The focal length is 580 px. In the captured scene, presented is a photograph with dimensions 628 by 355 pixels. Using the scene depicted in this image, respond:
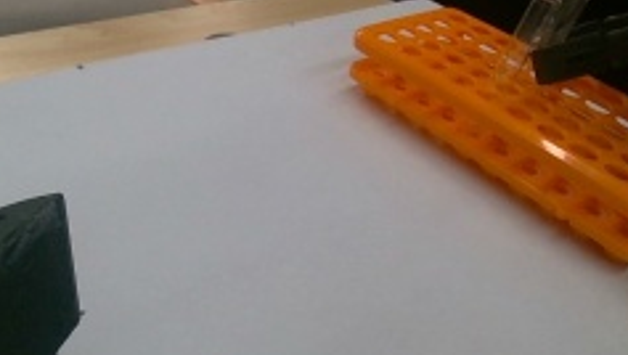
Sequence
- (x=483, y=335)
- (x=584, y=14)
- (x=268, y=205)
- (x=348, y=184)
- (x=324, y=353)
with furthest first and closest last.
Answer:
(x=584, y=14) > (x=348, y=184) > (x=268, y=205) > (x=483, y=335) > (x=324, y=353)

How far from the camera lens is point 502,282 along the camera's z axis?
1.011ft

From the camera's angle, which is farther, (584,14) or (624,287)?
(584,14)

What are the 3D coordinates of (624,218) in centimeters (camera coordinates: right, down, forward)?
(17.4, 2.3, 32.8)

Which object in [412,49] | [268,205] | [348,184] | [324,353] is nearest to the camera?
[324,353]

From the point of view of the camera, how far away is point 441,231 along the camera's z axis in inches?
13.08

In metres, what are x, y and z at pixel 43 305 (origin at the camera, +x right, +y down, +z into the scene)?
(-0.038, 0.018, 0.078)

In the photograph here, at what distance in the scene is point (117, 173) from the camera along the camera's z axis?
1.039ft

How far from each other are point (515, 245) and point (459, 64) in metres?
0.135

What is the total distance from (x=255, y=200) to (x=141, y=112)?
10.6cm

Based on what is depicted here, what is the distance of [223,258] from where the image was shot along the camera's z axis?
0.923 ft

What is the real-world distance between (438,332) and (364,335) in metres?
0.037

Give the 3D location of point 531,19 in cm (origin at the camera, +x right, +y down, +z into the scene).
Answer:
(12.6, -9.1, 34.1)

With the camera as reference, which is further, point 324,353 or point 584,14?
point 584,14

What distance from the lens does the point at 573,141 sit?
0.347m

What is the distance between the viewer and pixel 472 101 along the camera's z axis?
1.209 feet

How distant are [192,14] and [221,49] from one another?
4.35 inches

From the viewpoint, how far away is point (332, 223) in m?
0.319

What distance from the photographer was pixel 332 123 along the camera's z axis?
1.324 feet

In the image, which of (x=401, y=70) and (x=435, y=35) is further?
(x=435, y=35)

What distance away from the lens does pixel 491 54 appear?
16.89 inches

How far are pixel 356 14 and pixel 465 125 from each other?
228 mm

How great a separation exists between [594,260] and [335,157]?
166 mm
